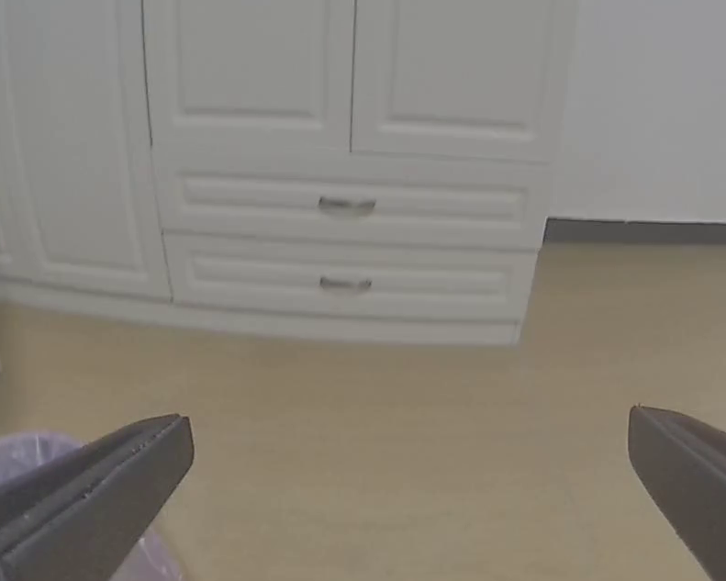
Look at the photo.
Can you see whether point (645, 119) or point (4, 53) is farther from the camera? point (645, 119)
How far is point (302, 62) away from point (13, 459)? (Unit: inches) 29.4 in
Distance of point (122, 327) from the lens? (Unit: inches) 44.0 in
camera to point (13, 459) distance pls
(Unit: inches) 20.8 in
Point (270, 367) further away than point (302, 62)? yes
